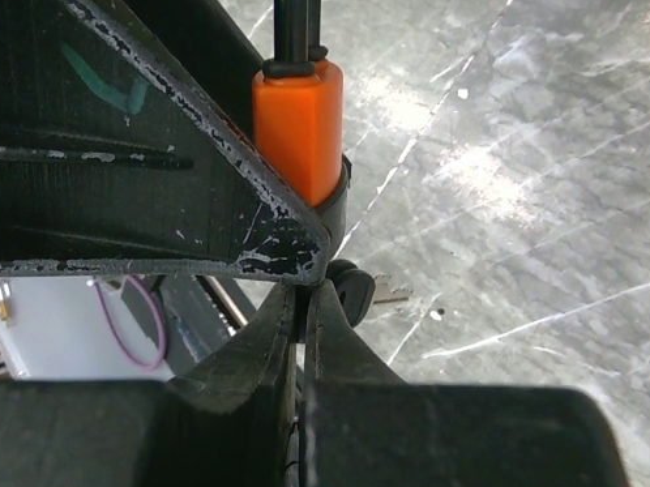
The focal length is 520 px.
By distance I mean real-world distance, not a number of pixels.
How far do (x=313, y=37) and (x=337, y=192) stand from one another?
33 mm

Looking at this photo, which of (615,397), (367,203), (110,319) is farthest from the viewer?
(110,319)

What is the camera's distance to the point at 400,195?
0.34 metres

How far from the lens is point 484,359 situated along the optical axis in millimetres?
324

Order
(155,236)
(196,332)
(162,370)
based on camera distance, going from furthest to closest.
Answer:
(162,370)
(196,332)
(155,236)

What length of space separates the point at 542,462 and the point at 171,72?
0.08m

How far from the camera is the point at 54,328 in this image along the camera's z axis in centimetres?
76.3

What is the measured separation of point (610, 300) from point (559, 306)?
0.087 ft

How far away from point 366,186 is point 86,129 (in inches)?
10.84

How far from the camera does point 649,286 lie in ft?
0.85

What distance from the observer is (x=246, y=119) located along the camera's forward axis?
14.5 centimetres

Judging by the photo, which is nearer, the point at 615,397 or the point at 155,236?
the point at 155,236

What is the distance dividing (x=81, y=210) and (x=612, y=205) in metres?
0.26

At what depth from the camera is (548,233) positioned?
0.29 metres

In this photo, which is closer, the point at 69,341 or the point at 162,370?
the point at 162,370

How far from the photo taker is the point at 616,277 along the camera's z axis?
0.27 meters

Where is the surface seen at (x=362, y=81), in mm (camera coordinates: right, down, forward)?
(25, -111, 348)

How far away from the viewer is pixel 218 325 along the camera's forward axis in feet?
1.64

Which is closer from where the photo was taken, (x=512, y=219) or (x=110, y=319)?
(x=512, y=219)

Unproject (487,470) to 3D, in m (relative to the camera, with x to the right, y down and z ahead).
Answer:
(0.010, 0.014, 0.031)

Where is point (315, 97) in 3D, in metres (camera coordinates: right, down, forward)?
(-0.002, -0.029, 0.100)

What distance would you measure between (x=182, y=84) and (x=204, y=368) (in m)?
0.05

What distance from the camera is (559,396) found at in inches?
1.33
